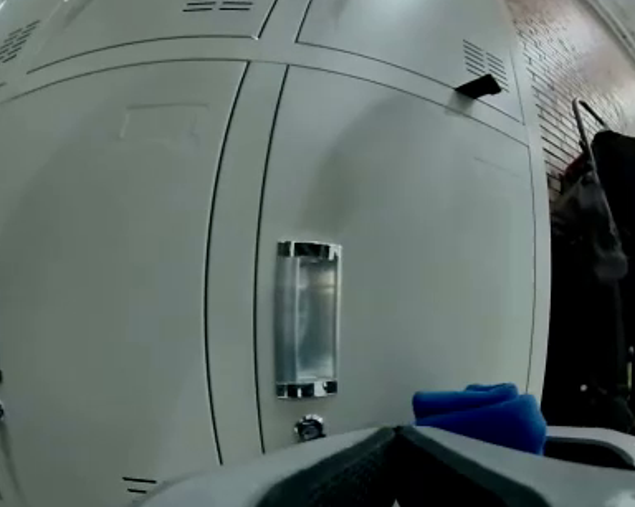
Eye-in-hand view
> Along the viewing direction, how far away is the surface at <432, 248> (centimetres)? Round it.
About 19 centimetres
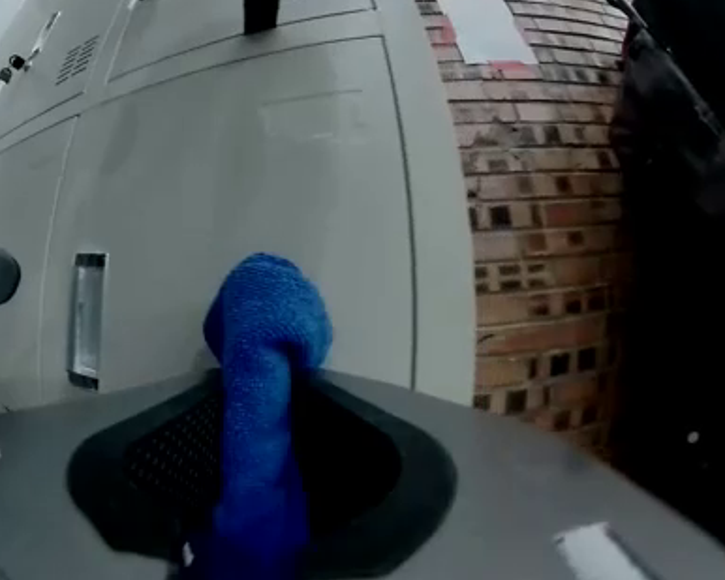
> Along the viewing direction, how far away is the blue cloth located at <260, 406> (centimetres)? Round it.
About 8 centimetres
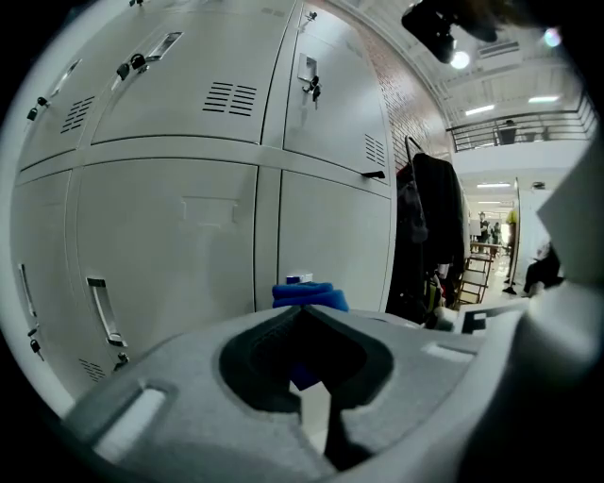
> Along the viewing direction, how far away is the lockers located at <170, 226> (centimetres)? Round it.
About 13 centimetres
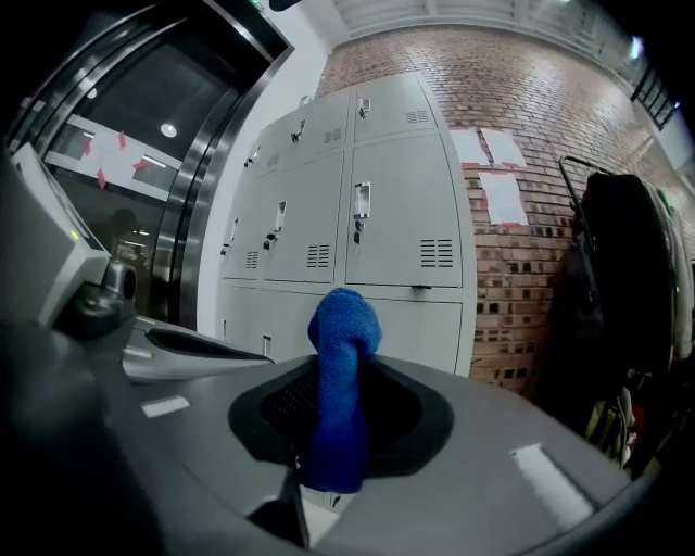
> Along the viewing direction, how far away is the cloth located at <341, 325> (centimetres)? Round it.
About 9 centimetres
